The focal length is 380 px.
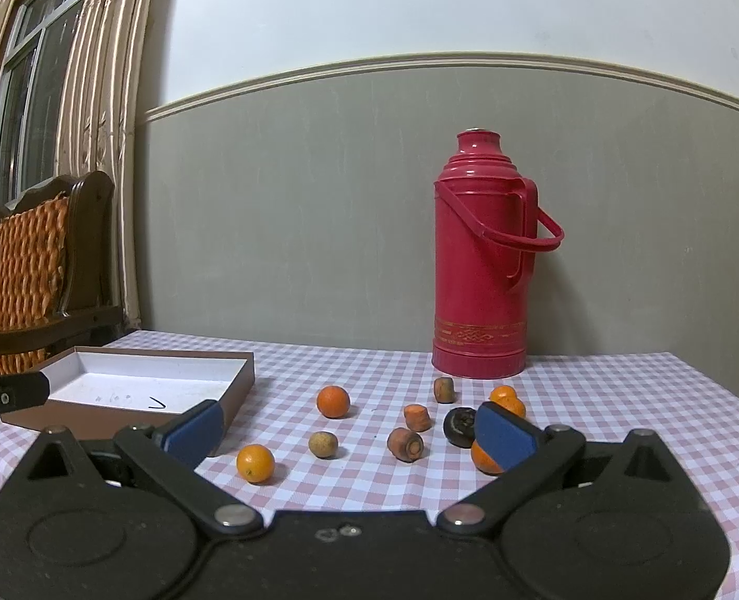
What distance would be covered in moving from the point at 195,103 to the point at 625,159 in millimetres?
934

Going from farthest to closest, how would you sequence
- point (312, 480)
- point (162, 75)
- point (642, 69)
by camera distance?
1. point (162, 75)
2. point (642, 69)
3. point (312, 480)

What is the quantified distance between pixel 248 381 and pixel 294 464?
0.199 meters

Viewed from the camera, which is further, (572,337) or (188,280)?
(188,280)

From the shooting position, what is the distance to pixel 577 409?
1.389 feet

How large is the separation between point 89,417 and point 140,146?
78.8cm

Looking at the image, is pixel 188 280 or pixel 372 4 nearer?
pixel 372 4

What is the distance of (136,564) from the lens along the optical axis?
0.037 meters

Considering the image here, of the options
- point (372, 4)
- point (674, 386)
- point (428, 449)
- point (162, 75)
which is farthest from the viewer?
point (162, 75)

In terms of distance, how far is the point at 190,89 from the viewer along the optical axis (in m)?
0.794

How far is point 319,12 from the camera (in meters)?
0.694

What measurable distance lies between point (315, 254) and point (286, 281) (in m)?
0.085

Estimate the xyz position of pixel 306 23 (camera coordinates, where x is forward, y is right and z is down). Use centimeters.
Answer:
(70.5, -13.4, -62.8)

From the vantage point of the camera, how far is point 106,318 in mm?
751

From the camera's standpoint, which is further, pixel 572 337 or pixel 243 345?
pixel 243 345

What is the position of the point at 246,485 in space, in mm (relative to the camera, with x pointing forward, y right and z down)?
(294, -104, 159)

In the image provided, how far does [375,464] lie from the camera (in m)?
0.337

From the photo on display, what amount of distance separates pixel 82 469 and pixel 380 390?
0.477 meters

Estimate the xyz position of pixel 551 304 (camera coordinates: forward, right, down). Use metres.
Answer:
(0.657, 0.334, 0.006)

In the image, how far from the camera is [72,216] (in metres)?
0.691

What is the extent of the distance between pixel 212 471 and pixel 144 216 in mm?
778

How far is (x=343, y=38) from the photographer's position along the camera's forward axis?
69.3 centimetres

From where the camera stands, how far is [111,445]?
7.7cm
